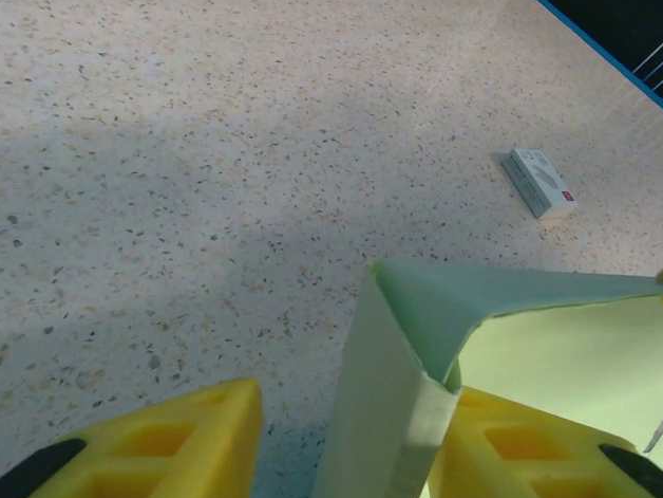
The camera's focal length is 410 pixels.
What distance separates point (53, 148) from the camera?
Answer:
About 7.5 inches
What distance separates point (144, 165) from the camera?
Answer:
About 8.0 inches
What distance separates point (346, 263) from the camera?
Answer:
About 8.3 inches
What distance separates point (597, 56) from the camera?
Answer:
About 21.3 inches
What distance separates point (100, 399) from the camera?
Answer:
About 5.6 inches
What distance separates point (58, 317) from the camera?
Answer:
About 6.0 inches
